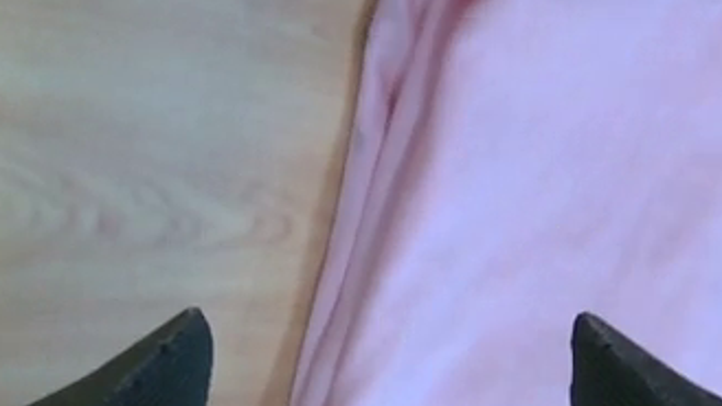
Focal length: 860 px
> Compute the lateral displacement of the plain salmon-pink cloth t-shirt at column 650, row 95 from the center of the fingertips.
Right 0.083 m.
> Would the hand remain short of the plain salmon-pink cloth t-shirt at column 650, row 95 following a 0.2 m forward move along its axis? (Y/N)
N.
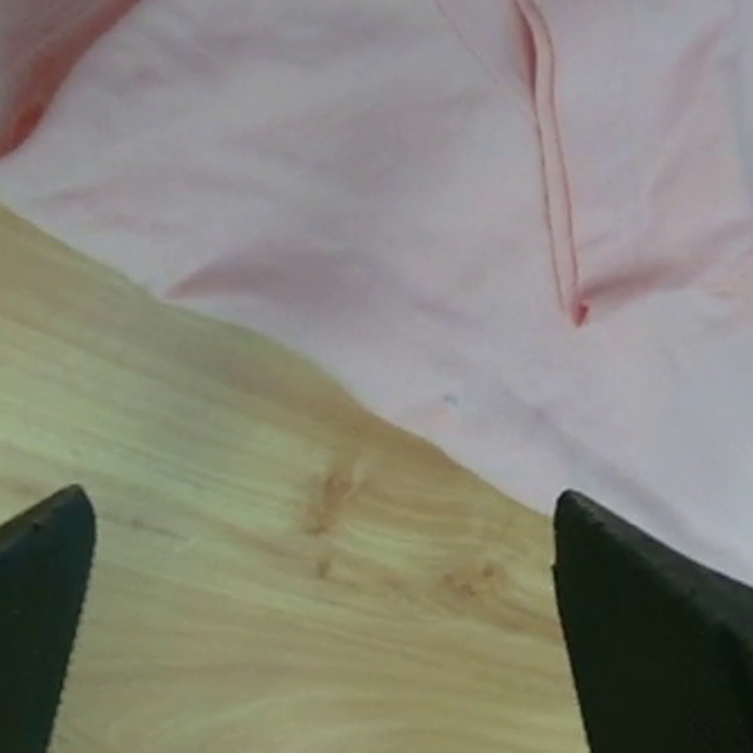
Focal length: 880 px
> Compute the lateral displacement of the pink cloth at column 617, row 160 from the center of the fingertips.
Right 0.096 m.
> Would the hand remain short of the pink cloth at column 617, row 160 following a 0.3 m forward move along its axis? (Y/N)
N.
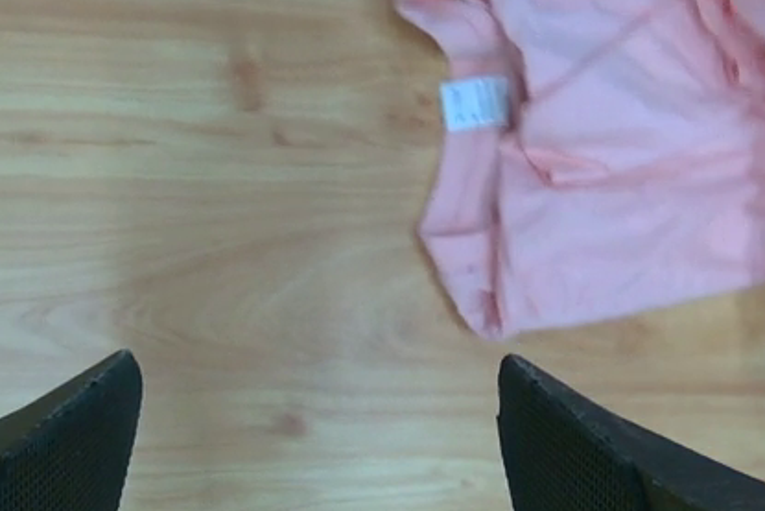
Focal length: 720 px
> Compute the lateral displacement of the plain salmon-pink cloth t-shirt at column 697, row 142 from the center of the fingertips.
Right 0.212 m.
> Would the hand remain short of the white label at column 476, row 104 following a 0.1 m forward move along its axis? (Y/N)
Y.
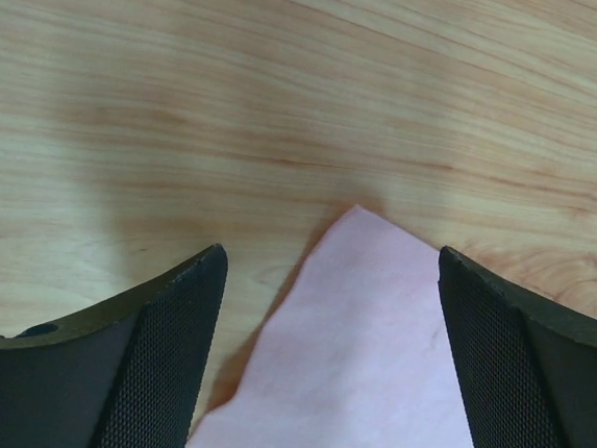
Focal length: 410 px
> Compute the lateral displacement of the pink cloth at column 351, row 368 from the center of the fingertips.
Right 0.009 m.
